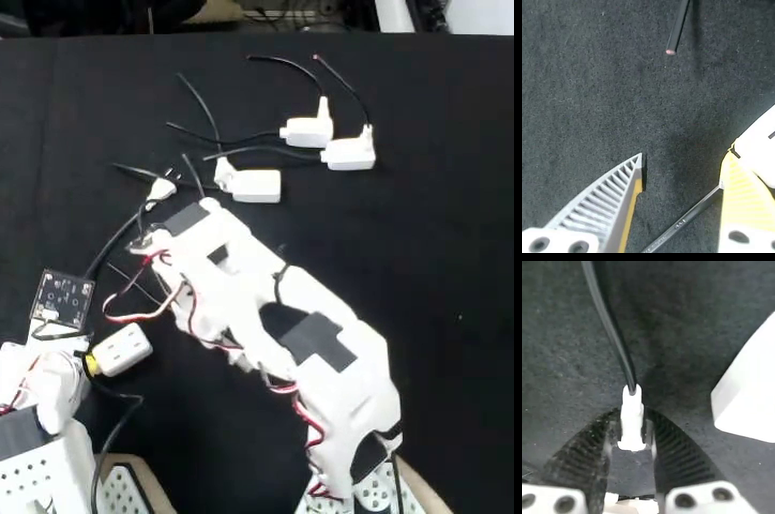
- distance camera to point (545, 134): 16.9 cm
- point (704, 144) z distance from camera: 13.3 cm
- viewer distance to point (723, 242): 7.1 cm
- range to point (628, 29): 14.9 cm
